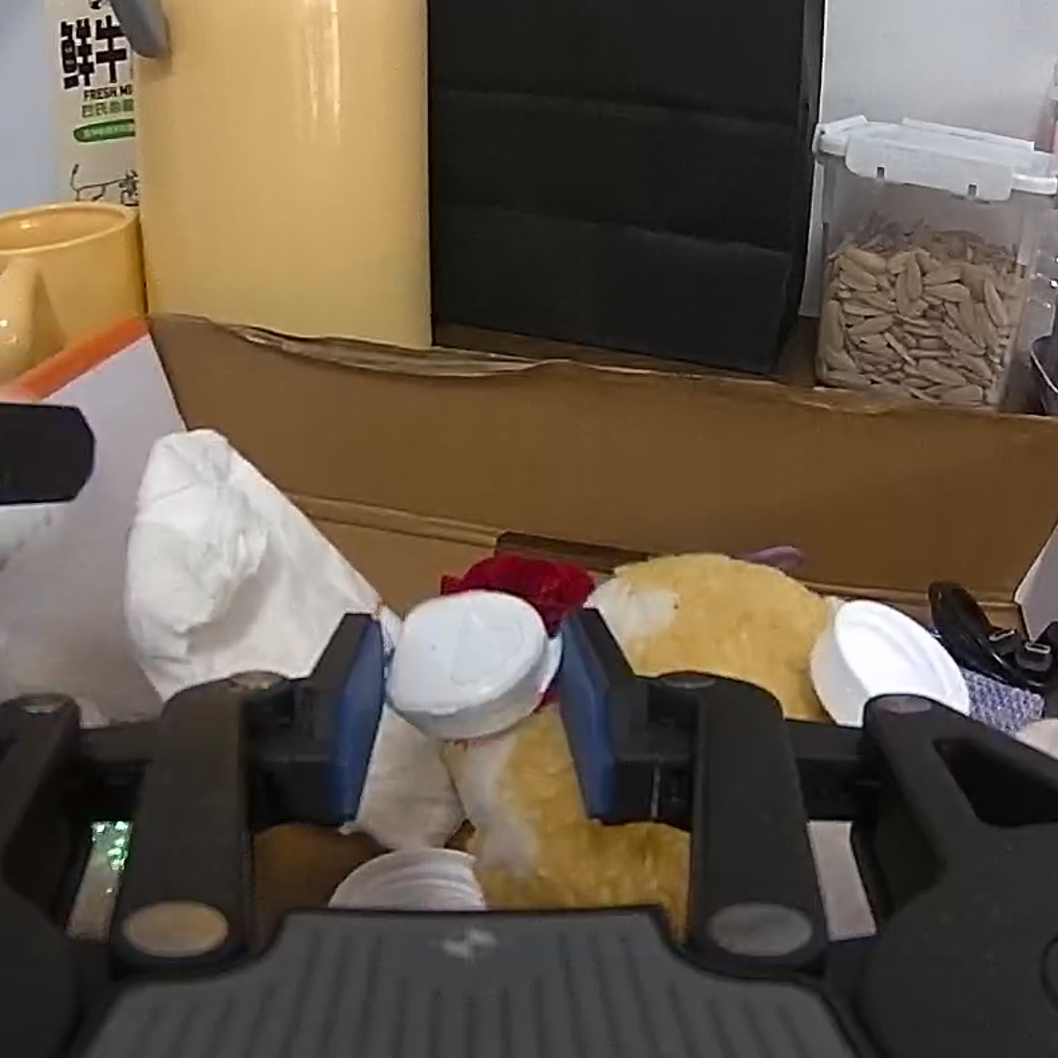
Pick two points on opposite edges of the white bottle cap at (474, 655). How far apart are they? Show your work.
True span ≈ 2.3 cm
Endpoints: (474, 591), (474, 737)
Span in the image = 737 - 591 = 146 px
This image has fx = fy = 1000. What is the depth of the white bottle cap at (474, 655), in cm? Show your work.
Distance from the camera = focal length × true span / span in the image = 1000 × 2.3 / 146 = 15.8 cm
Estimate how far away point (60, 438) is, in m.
0.146
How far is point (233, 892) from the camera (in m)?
0.060
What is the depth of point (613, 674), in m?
0.112
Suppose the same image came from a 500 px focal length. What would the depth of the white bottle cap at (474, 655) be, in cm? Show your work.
Distance from the camera = focal length × true span / span in the image = 500 × 2.3 / 146 = 7.9 cm
